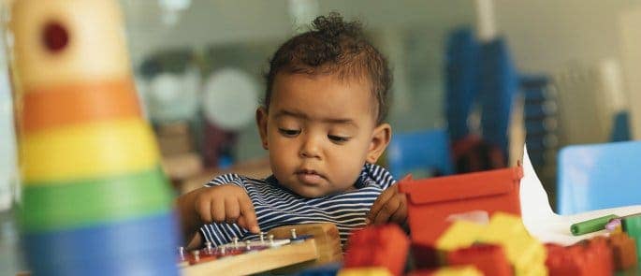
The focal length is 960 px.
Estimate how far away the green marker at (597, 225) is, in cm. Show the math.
Opposite edges: (570, 229), (619, 217)
True span parallel to the image plane ~ 3.9 cm
Span in the image = sqrt((619 - 570)**2 + (229 - 217)**2) = 50 px
Distance from the camera = focal length * true span / span in the image = 960 * 3.9 / 50 = 74.9 cm
